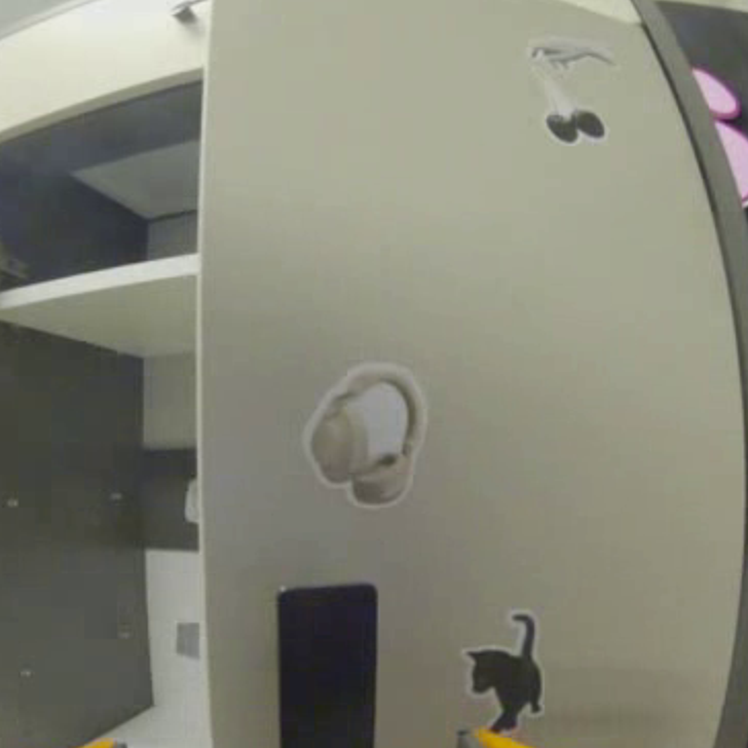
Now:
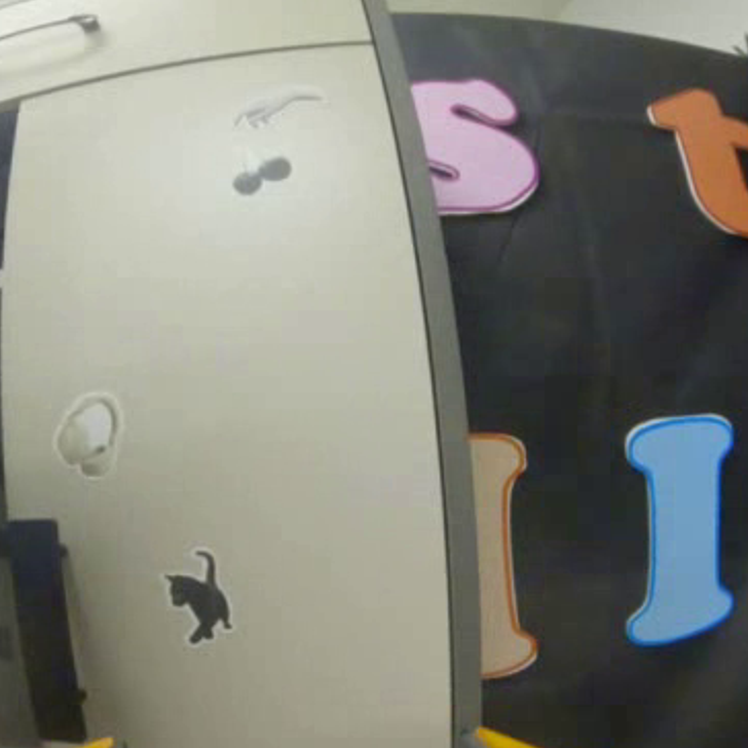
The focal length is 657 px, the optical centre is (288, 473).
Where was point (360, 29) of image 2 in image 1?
[625, 9]
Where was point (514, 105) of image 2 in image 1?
[735, 99]
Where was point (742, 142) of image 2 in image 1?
out of view
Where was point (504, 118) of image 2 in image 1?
[727, 111]
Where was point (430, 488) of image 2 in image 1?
[733, 527]
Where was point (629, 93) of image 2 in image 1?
out of view
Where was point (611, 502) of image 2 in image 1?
out of view
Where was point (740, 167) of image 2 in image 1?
out of view
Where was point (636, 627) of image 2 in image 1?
out of view
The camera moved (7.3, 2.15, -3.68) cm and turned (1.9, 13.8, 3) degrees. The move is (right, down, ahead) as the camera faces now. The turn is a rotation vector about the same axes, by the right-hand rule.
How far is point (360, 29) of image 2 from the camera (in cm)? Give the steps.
In image 1: (625, 9)
Lens distortion: too large to triangulate
Depth ≈ 37.1 cm
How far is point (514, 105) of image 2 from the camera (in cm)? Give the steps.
In image 1: (735, 99)
Lens distortion: too large to triangulate
Depth ≈ 69.9 cm
